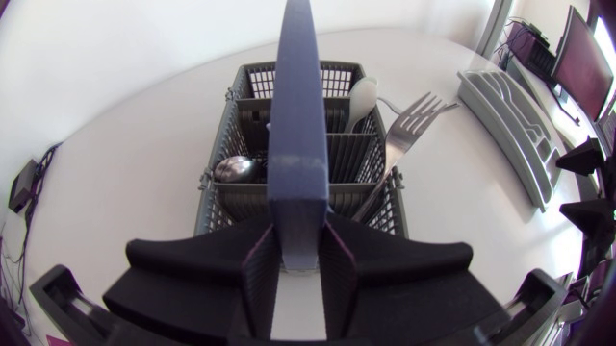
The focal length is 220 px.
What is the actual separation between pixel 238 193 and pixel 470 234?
1.023ft

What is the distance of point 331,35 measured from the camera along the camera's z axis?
1.771ft

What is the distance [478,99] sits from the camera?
1.084 feet

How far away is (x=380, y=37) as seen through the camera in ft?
1.793

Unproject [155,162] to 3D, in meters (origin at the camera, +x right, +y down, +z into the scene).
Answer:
(-0.242, 0.010, 0.311)

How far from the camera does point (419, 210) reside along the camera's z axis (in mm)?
257

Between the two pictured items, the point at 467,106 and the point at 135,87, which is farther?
the point at 135,87

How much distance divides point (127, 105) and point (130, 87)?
51 millimetres

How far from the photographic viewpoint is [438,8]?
596mm

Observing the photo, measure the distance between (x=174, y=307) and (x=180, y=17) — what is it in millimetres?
535

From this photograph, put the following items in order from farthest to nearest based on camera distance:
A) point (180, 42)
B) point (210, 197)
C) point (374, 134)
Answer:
point (180, 42) > point (374, 134) > point (210, 197)

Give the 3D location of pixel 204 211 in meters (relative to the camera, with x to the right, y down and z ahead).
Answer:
(-0.077, 0.045, 0.163)

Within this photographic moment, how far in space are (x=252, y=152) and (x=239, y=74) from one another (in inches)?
3.91

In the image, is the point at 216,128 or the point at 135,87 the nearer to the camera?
the point at 216,128

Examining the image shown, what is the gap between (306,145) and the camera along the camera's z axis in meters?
0.062

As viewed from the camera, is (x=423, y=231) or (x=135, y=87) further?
(x=135, y=87)

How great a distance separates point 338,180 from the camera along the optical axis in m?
0.228

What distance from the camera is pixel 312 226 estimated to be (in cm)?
6.9

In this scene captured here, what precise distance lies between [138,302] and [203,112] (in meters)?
0.389

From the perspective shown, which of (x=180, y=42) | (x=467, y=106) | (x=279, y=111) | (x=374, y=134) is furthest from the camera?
(x=180, y=42)

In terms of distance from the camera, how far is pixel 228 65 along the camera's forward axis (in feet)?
1.505

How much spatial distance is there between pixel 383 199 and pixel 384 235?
127mm

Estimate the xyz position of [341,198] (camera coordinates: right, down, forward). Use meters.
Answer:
(0.036, 0.035, 0.180)
